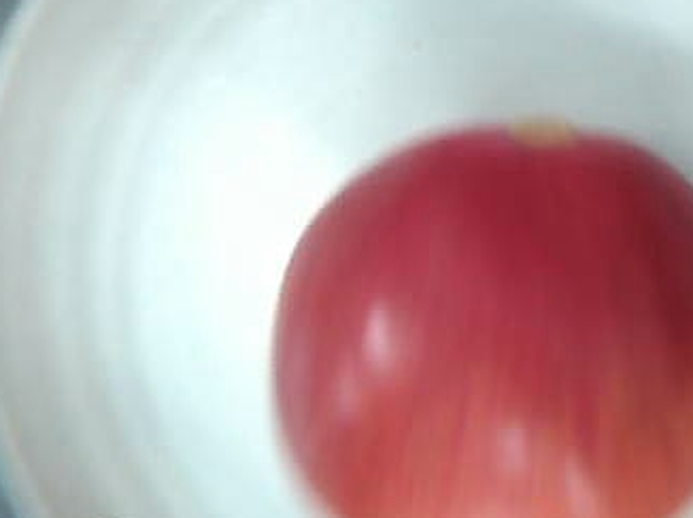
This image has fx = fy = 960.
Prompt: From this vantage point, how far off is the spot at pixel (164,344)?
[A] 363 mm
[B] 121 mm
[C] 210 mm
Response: C

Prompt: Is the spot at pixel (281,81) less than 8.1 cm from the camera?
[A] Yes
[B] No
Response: B

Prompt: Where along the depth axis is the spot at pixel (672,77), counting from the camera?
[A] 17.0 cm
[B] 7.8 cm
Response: A

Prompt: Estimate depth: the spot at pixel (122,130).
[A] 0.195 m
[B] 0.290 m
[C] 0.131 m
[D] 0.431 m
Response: A

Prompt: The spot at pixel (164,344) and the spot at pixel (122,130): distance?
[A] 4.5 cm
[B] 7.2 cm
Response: A

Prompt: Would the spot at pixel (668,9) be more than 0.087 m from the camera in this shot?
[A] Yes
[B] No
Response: A

